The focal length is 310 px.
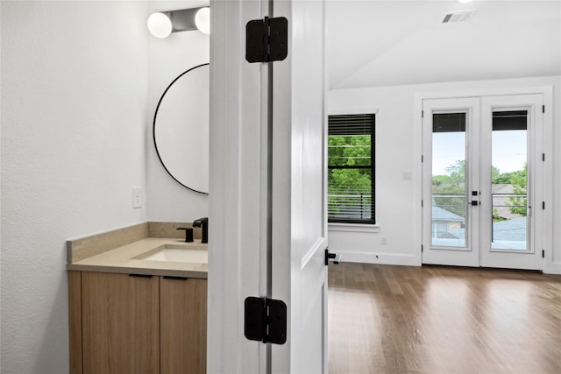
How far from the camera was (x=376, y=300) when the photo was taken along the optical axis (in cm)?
306

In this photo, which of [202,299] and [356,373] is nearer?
[202,299]

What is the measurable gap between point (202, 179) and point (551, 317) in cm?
311

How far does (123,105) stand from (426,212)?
3.91 meters

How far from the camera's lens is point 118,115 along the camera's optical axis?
67.9 inches

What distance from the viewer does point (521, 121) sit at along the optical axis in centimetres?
409

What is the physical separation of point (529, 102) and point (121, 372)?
5026 mm

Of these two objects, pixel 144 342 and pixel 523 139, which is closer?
pixel 144 342

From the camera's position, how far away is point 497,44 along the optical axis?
11.8ft

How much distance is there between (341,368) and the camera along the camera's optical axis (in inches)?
77.0

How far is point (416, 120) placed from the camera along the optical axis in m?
4.29

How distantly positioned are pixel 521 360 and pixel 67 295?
8.76 ft

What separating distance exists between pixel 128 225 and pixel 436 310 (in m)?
2.66

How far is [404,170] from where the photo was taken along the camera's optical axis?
433cm

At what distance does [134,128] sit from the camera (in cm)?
186

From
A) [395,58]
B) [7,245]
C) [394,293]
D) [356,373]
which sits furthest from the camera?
[395,58]

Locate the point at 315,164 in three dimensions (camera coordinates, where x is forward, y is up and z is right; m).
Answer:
(0.98, 0.07, 0.11)

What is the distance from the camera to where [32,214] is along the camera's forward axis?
1230 mm

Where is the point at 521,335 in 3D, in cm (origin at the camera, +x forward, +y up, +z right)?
(238, -112, 182)

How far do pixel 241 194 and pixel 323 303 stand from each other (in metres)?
0.71

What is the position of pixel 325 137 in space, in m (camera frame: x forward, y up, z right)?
(1.21, 0.19, 0.17)

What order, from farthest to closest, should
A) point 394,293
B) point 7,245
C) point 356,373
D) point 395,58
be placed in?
point 395,58
point 394,293
point 356,373
point 7,245
